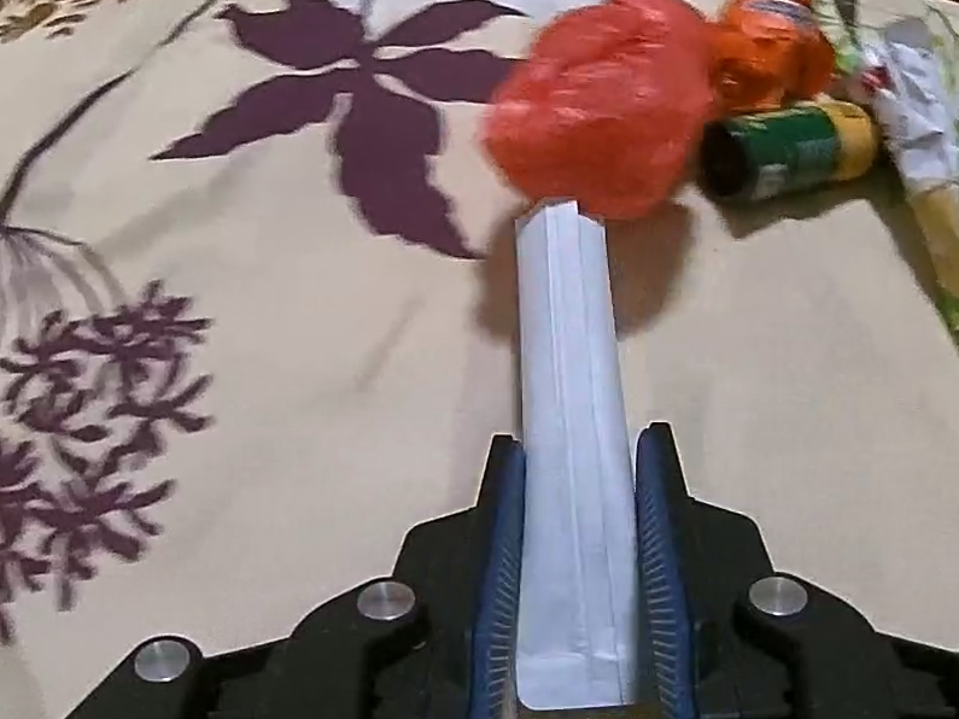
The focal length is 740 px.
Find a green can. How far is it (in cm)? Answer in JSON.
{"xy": [793, 165], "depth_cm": 18.9}
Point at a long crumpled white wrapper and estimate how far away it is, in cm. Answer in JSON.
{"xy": [925, 177], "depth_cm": 18.5}
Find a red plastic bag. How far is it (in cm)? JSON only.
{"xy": [600, 123], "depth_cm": 14.9}
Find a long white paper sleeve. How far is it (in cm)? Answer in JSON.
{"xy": [569, 383], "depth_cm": 12.6}
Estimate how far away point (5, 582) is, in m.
0.11
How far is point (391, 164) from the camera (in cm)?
19.4
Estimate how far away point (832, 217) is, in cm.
20.3
